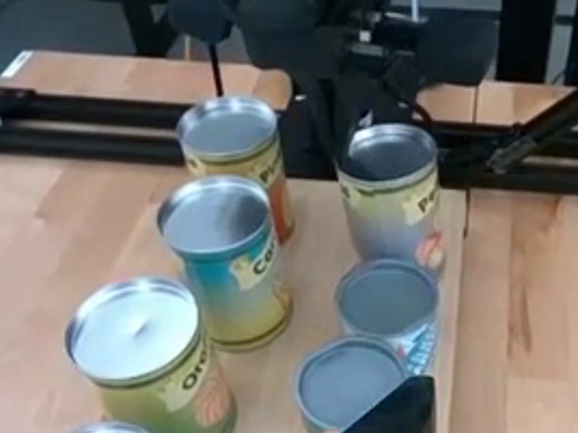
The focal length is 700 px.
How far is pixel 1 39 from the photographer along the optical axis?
8.795 feet

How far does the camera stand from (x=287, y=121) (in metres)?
0.70

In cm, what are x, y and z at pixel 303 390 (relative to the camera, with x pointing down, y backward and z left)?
(9.7, -39.1, -0.8)

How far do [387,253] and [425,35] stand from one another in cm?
14.1

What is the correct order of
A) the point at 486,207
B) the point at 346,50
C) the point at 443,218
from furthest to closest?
the point at 486,207 > the point at 443,218 > the point at 346,50

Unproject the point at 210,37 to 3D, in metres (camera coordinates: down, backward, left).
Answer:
(-0.101, -0.430, 0.041)

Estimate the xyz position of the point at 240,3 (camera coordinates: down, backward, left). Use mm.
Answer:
(-105, -372, 21)

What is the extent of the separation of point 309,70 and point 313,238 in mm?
202

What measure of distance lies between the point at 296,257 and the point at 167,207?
0.13 metres

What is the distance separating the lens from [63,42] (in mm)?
2637

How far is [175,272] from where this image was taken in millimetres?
607

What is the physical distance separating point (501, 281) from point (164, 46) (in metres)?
2.05

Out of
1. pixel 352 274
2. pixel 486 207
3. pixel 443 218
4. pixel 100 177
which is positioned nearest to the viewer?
pixel 352 274

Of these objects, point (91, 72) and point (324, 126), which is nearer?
point (324, 126)

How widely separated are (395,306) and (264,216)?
96 mm

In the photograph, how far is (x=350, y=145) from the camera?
17.32 inches

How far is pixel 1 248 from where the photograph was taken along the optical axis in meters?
0.65

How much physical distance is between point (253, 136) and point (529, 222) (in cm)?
26.1

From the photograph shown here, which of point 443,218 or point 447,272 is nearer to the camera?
point 447,272

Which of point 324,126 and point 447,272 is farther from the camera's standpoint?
point 447,272

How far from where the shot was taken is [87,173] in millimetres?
717

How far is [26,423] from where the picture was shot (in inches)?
20.46

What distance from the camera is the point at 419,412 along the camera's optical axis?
87 millimetres
